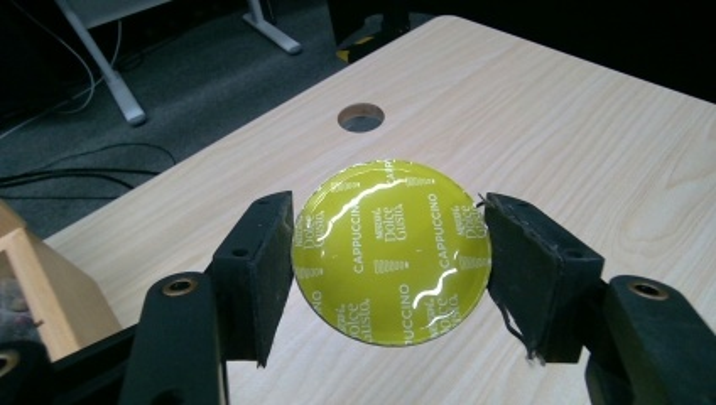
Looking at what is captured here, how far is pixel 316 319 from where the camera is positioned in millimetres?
254

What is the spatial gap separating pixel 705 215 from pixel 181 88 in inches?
71.38

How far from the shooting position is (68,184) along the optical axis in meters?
1.334

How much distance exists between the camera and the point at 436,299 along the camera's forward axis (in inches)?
3.06

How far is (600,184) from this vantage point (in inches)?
12.30

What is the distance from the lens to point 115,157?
54.89 inches

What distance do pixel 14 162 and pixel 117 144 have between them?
0.396 meters

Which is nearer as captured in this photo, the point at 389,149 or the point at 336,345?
the point at 336,345

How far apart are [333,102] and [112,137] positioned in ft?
4.730

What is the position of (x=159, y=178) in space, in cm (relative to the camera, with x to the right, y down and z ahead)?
(-19.4, -2.4, 35.7)

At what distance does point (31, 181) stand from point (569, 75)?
174.1 cm

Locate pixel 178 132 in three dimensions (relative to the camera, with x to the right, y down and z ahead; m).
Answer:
(-0.718, -0.281, 1.455)

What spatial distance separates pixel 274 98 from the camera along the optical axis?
1540 millimetres

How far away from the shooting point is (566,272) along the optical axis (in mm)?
68

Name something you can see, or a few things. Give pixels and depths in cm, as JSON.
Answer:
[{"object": "yellow-green coffee capsule", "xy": [390, 252], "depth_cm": 8.2}]

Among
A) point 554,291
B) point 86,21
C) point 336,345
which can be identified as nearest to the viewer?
point 554,291

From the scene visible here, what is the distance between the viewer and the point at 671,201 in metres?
0.297

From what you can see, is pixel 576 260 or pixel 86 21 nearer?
pixel 576 260
